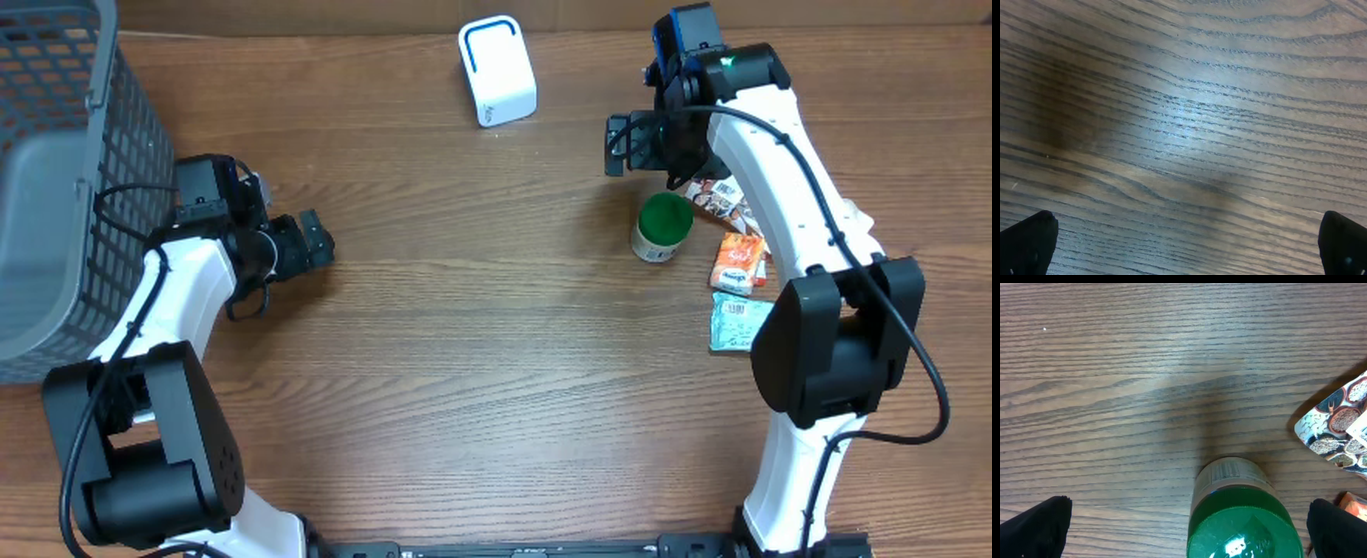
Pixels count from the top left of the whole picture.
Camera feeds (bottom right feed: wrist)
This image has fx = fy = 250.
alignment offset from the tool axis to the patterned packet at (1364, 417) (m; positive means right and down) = (0.118, -0.004)
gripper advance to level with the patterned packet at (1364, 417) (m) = 0.081
